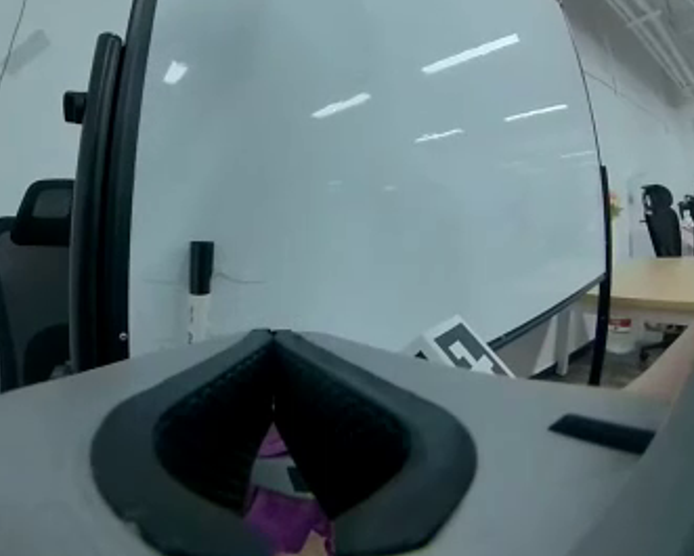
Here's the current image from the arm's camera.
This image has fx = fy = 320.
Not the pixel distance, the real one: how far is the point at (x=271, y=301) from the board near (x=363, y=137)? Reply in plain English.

Going straight from the point at (x=271, y=301) to the board near (x=363, y=137) covers 7.2 in.

